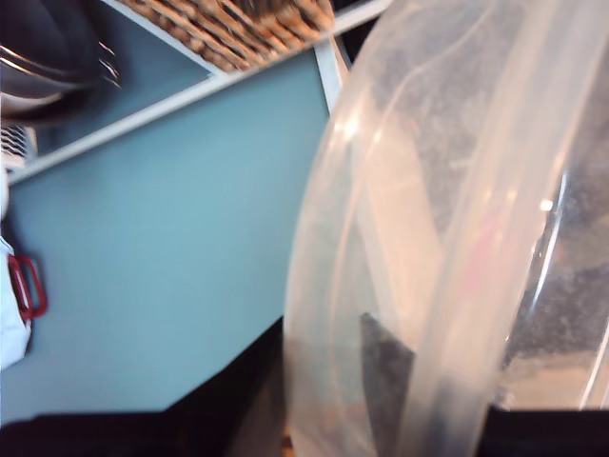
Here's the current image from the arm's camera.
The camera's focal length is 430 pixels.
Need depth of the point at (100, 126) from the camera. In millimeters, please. It's 524 millimeters away.
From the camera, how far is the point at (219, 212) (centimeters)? Close to 51.8 centimeters.
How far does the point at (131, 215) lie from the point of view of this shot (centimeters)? I'd say 58.2 centimeters.
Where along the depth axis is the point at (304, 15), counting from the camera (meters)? About 0.344 meters.
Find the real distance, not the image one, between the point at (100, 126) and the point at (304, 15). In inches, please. Best guess: 12.3 inches.
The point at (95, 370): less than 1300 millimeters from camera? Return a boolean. true
